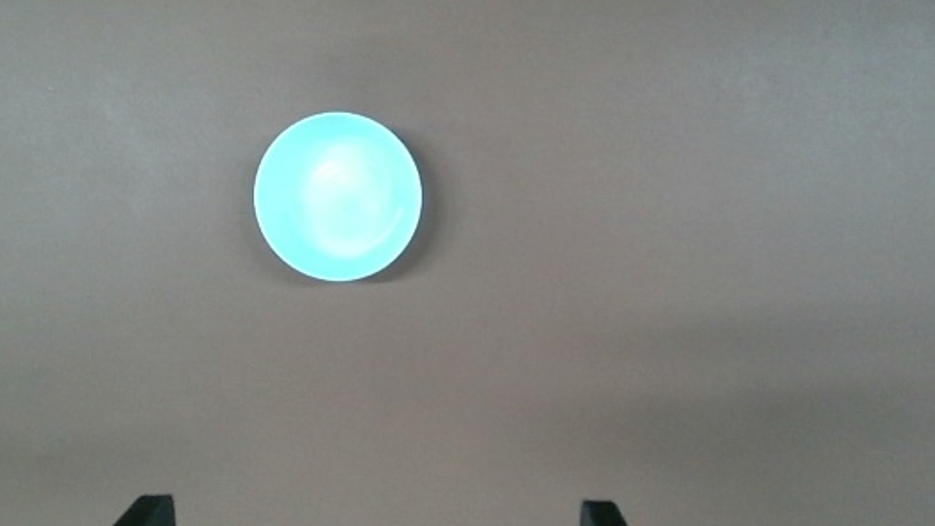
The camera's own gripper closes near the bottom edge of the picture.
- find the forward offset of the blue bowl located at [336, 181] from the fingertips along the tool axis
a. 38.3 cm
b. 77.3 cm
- a
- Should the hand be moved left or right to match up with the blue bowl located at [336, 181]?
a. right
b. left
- b
